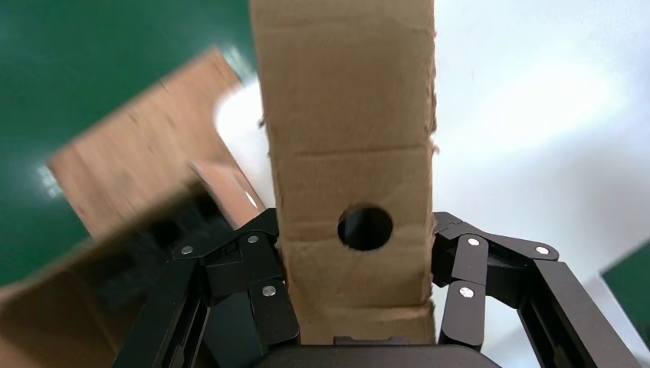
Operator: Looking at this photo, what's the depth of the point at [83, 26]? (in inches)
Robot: 20.1 inches, roughly.
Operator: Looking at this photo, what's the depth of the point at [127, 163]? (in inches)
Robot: 20.5 inches, roughly.
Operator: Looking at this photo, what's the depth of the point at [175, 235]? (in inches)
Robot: 19.2 inches, roughly.
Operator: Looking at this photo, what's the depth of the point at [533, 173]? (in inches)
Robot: 21.4 inches, roughly.
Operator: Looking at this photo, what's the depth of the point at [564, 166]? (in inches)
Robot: 21.4 inches, roughly.
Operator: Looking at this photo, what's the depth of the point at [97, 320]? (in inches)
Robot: 17.9 inches, roughly.
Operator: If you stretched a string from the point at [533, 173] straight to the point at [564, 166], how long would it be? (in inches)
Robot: The distance is about 2.1 inches.
